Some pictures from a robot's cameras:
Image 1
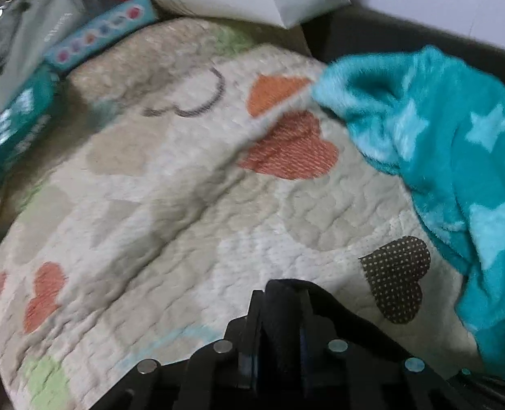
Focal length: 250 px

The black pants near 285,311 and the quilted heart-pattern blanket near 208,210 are 6 inches apart.
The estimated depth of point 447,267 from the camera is 7 inches.
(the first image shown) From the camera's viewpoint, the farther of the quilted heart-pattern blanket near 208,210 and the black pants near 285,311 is the quilted heart-pattern blanket.
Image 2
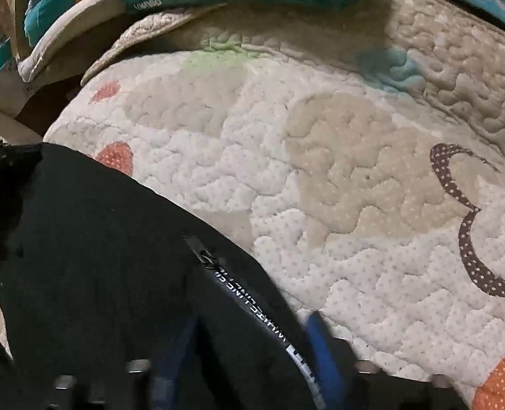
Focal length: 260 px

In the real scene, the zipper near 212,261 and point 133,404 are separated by 3 inches, point to point.
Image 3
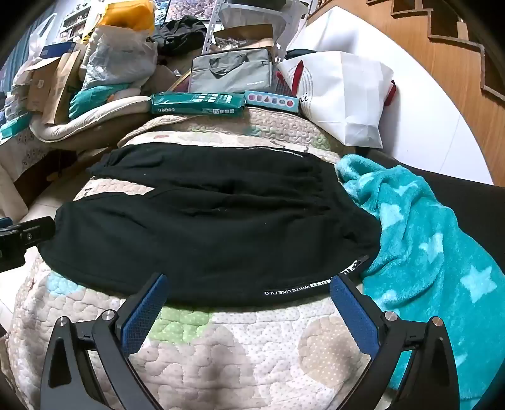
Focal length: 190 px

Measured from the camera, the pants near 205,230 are 10 inches away.
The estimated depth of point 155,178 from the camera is 12 inches.
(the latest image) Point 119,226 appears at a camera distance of 8 inches.
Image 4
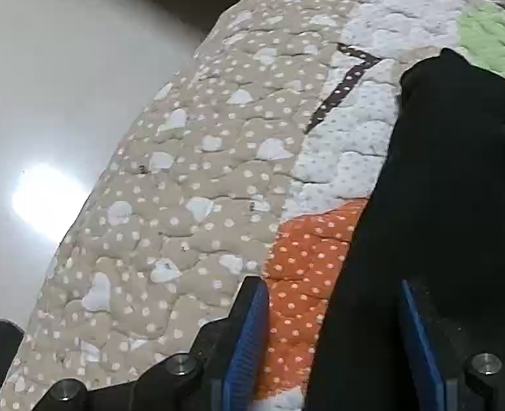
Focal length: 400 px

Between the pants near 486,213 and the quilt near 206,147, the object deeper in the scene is the quilt.
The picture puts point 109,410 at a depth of 3 inches.
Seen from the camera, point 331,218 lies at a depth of 6 inches.
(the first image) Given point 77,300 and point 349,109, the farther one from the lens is point 349,109.
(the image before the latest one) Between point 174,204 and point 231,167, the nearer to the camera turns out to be point 174,204.
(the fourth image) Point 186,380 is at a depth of 3 inches.
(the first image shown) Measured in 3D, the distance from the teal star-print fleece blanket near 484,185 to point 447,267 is 4 inches.
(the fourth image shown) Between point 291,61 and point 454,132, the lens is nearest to point 454,132.
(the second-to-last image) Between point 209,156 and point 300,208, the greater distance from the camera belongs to point 209,156.
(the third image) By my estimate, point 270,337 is 6 inches from the camera.
